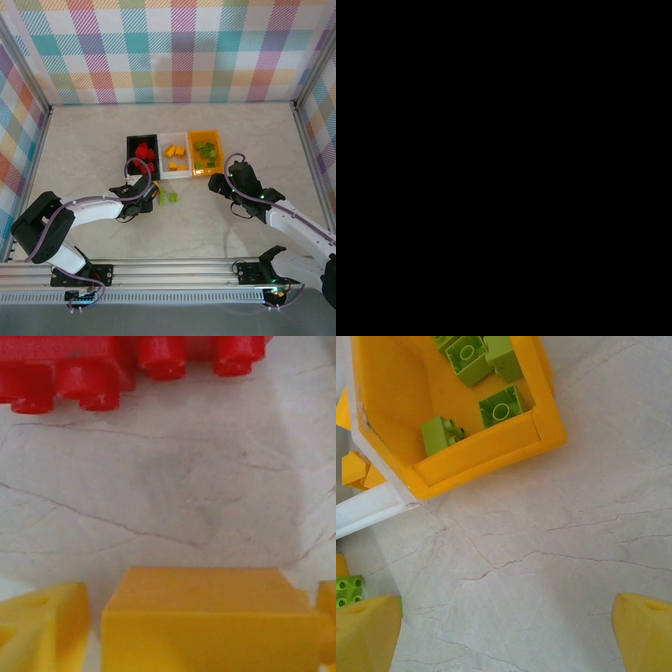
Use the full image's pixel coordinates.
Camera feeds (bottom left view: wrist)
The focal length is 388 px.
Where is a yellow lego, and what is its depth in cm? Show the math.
Location: (209, 627)
Edges: (102, 629), (321, 629)
Span in pixels = 321 − 102 = 219 px
True span ≈ 3.6 cm
Distance = focal length × true span ÷ span in pixels = 388 × 3.6 ÷ 219 = 6.4 cm
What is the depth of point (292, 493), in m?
0.10
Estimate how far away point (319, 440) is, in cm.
10.0
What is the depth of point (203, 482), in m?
0.10
